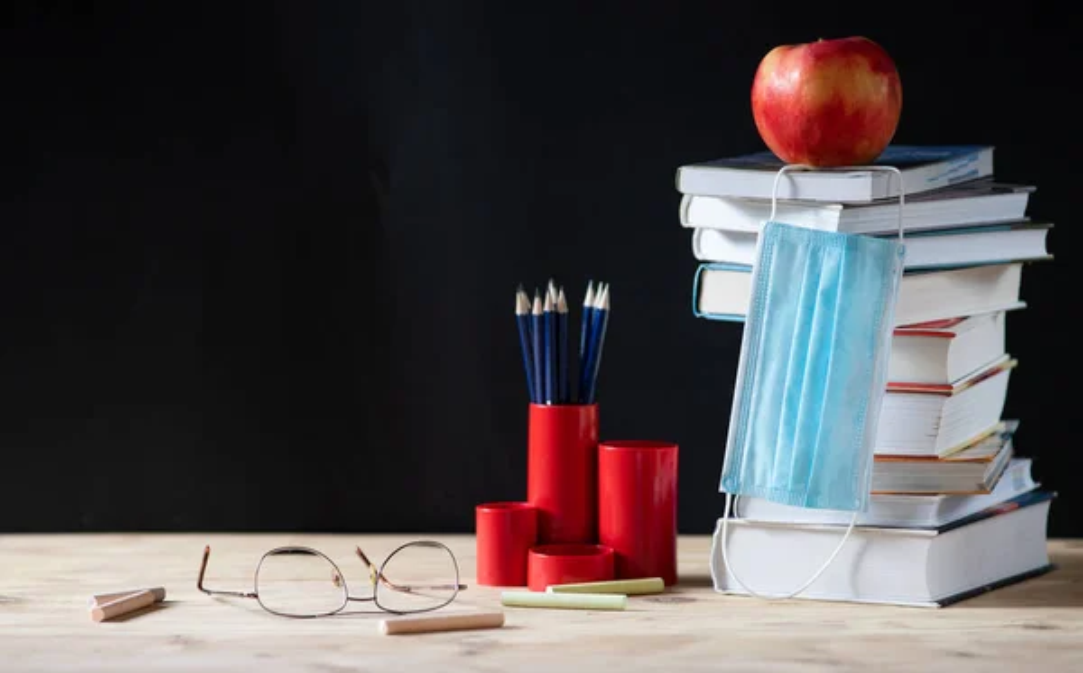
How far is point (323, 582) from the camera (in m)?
1.893
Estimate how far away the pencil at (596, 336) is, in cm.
190.2
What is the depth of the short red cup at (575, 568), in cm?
186.0
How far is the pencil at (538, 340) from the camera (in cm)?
189.6
